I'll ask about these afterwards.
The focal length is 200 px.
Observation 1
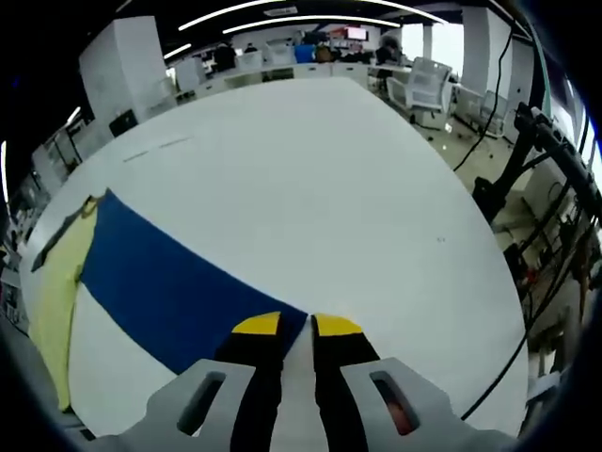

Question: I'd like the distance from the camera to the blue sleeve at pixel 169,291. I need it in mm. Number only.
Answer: 139

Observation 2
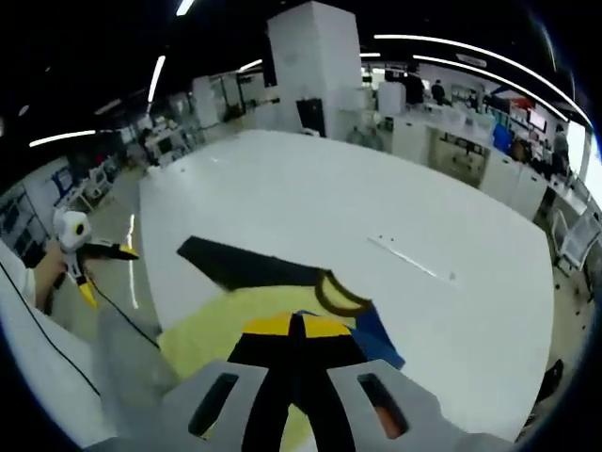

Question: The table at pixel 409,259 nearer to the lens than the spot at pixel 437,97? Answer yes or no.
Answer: Yes

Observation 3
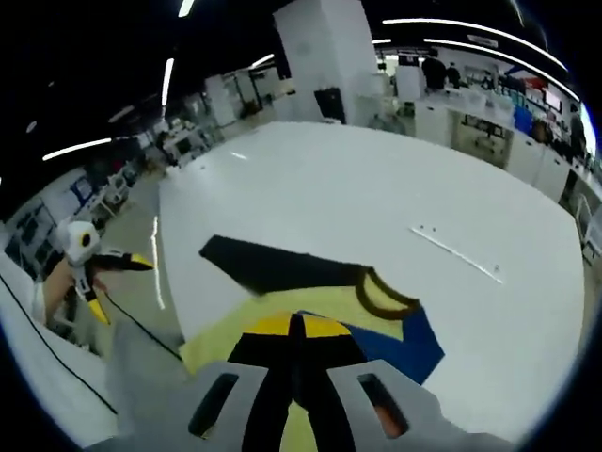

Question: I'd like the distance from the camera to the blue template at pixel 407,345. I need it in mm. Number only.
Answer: 250

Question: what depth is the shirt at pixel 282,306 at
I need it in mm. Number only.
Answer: 371

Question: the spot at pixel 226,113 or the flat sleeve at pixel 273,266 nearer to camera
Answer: flat sleeve at pixel 273,266

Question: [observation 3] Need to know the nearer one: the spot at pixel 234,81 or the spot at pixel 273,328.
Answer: spot at pixel 273,328

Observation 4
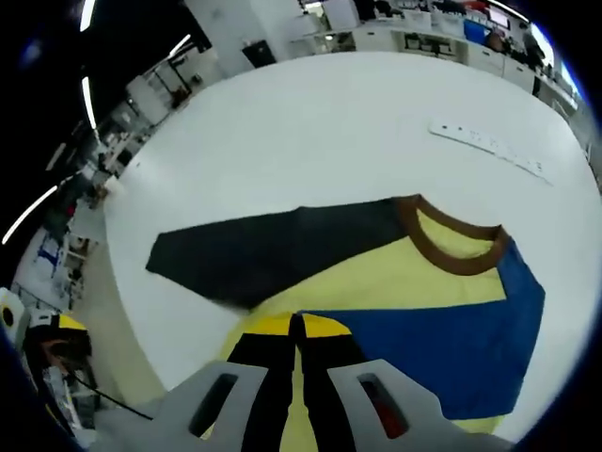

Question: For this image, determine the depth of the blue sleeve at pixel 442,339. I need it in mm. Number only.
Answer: 125

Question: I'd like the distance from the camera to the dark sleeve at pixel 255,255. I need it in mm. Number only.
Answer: 244

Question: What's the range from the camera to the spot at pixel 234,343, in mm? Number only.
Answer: 194

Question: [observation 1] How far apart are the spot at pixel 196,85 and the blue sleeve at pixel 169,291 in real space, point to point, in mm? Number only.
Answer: 2583

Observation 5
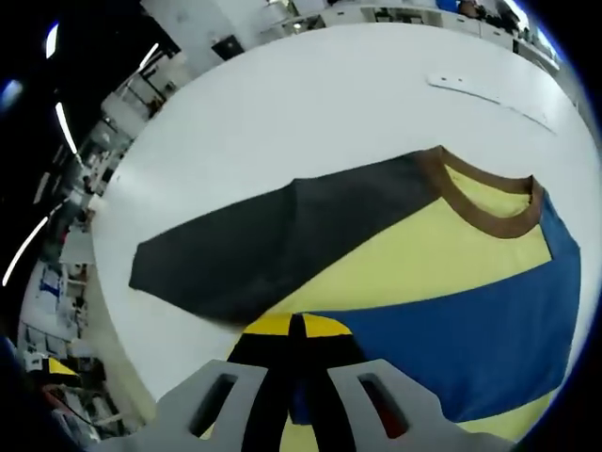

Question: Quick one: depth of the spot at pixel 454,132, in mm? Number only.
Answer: 148

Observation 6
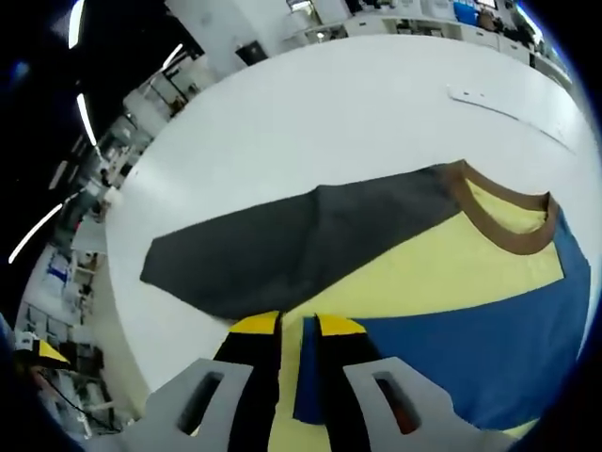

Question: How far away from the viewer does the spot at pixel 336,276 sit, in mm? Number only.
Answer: 145

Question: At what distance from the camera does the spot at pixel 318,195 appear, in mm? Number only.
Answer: 184

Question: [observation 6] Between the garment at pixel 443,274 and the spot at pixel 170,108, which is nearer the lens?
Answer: garment at pixel 443,274

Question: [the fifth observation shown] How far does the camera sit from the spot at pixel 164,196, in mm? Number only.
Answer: 313

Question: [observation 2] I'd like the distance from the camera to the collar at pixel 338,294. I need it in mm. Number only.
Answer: 400

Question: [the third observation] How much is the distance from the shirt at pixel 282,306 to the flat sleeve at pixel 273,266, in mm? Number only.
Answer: 109

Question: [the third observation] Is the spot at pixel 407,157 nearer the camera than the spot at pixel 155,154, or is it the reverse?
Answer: spot at pixel 407,157

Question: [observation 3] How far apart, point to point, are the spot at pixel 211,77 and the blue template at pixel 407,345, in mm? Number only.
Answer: 6248

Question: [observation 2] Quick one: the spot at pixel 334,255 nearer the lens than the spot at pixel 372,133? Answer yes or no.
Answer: Yes

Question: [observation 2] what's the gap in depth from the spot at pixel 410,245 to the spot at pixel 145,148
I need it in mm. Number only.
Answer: 3430

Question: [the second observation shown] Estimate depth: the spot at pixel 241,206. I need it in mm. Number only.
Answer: 717

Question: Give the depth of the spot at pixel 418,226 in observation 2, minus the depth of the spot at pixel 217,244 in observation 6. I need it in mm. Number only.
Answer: 298

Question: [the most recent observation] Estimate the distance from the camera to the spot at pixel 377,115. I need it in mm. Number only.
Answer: 219

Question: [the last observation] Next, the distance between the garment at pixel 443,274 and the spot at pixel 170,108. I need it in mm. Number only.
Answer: 5973

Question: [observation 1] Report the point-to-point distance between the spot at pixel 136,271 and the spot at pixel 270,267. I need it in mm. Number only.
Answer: 148

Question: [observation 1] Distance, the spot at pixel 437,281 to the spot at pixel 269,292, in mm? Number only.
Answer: 130

